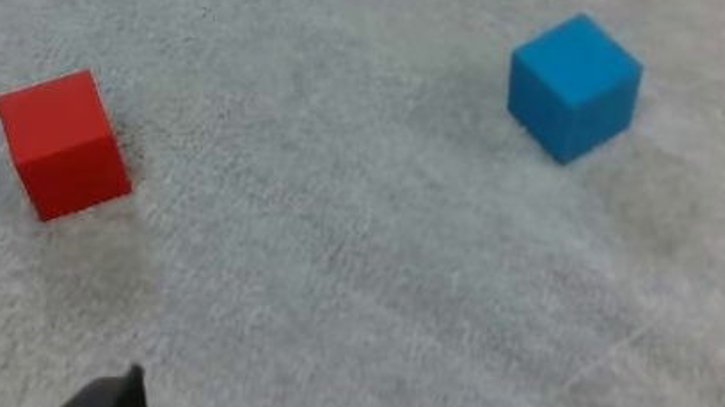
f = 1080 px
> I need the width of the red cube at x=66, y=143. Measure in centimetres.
Around 4.0cm
